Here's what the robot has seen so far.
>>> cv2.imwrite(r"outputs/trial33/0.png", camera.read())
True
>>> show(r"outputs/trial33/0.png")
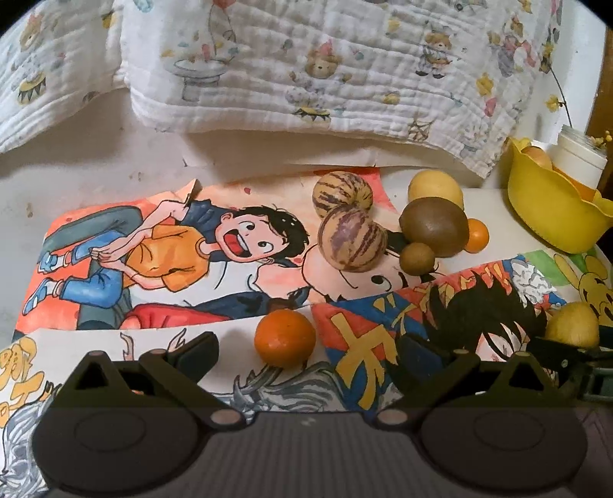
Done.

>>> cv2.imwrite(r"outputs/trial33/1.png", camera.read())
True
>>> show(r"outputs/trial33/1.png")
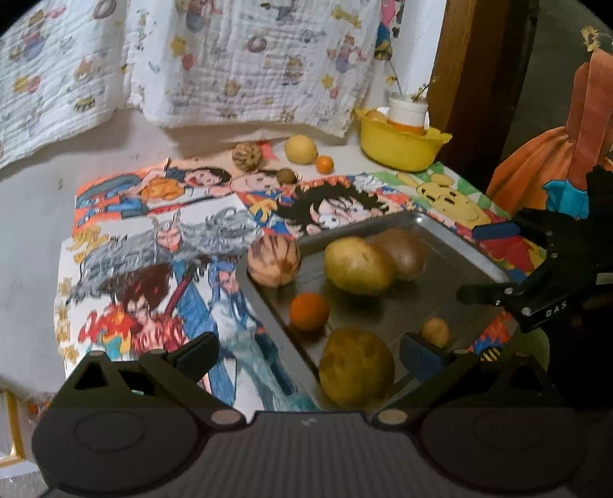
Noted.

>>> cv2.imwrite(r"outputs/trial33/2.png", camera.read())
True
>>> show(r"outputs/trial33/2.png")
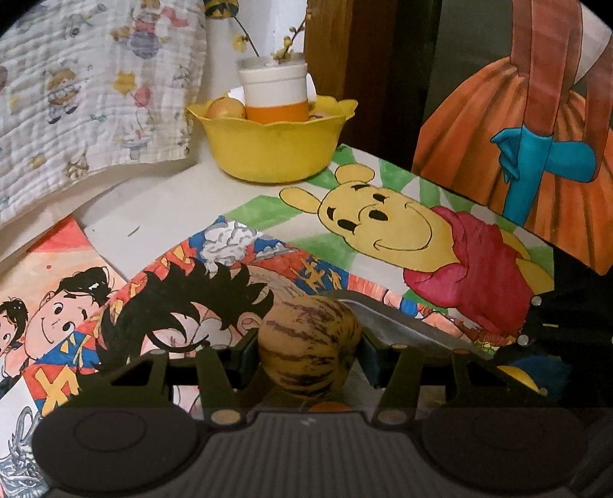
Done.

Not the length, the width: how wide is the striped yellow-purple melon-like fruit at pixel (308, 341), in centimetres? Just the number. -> 4.9
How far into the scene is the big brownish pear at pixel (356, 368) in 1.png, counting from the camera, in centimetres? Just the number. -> 16.3
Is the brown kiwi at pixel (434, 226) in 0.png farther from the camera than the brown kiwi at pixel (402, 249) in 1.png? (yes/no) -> no
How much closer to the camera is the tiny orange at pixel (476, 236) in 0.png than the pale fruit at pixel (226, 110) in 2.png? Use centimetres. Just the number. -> 6.0
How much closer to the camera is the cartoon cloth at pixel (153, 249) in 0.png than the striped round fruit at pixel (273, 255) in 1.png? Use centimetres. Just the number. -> 4.2
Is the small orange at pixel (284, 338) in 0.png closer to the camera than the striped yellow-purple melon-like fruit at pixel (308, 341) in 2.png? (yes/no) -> no
